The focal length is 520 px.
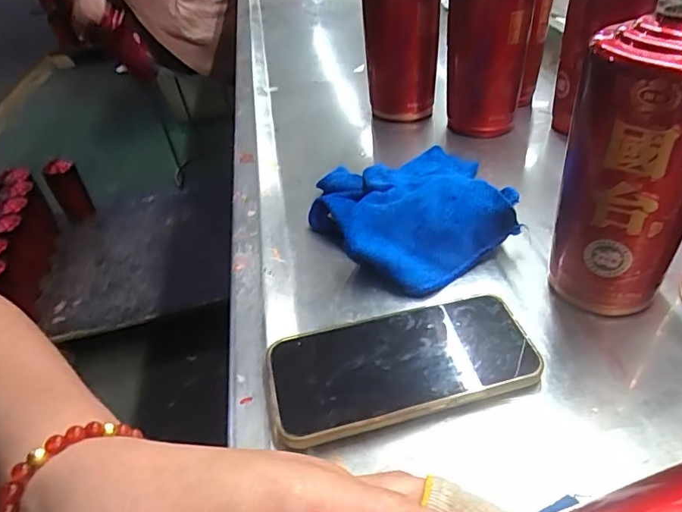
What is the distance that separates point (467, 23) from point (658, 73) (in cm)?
42.6

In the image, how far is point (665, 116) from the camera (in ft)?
0.79

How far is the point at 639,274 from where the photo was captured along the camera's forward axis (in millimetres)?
303

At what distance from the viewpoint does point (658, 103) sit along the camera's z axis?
239 millimetres

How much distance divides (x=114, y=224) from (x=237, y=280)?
1265mm

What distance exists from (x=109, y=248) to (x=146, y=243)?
0.300ft

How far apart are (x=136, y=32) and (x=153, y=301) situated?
0.71 metres

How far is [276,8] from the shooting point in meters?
1.14

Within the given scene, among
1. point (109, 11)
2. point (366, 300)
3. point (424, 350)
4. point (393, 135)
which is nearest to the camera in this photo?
point (424, 350)

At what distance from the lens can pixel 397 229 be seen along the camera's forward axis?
38.8 centimetres

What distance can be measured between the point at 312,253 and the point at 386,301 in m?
0.09

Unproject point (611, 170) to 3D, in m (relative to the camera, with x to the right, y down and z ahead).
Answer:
(0.151, -0.048, 0.274)

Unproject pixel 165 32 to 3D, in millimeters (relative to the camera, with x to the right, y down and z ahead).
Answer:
(-428, -554, 1386)

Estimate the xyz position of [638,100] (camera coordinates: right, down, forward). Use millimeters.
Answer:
(148, -77, 245)

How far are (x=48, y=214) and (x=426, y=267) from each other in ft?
4.73

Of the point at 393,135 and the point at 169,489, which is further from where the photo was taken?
the point at 393,135

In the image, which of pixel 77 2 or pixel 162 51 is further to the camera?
pixel 162 51

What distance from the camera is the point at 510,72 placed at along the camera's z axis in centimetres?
52.1

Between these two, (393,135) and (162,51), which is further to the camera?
(162,51)

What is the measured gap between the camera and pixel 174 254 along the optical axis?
1.50m

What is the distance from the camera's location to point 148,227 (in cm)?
152.8

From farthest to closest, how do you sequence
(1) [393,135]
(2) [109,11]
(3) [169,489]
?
(2) [109,11] > (1) [393,135] > (3) [169,489]

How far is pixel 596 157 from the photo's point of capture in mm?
288
